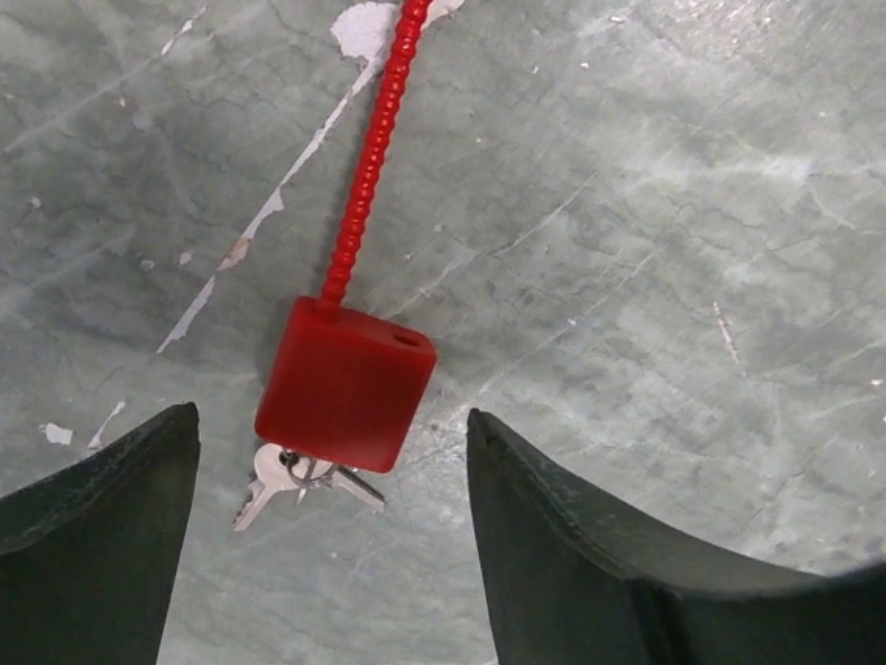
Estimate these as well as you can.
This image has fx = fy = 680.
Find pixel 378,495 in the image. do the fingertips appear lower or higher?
higher
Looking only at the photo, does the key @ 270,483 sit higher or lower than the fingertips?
lower
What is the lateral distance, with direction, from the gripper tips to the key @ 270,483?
1.8 cm left
